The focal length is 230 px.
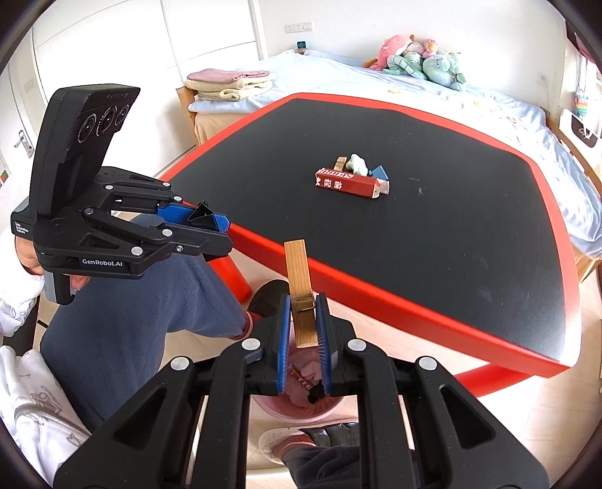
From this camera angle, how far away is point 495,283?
17.5 cm

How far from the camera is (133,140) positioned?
107.6 cm

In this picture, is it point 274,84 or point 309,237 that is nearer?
point 309,237

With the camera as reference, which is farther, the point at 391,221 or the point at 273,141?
the point at 273,141

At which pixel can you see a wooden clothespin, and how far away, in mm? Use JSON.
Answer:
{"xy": [299, 286], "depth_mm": 123}

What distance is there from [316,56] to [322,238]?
68.74 inches

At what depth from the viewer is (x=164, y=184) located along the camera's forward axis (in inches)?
6.83

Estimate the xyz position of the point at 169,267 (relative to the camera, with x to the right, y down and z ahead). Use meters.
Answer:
(-0.165, 0.030, 0.259)

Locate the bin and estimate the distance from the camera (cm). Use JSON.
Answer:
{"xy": [301, 388], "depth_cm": 51.4}

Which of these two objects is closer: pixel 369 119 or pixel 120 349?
pixel 120 349

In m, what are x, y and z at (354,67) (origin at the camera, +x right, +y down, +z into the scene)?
(0.325, -1.072, 1.081)

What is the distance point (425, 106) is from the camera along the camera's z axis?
648 mm

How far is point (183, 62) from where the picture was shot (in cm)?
104.1

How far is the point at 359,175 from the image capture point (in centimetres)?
27.4

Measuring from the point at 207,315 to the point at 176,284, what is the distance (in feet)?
0.323

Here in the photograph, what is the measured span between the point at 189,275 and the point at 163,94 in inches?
58.26

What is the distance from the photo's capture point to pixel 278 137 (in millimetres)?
399

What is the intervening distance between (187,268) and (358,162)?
0.271 metres

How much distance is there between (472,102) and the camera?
0.747 metres
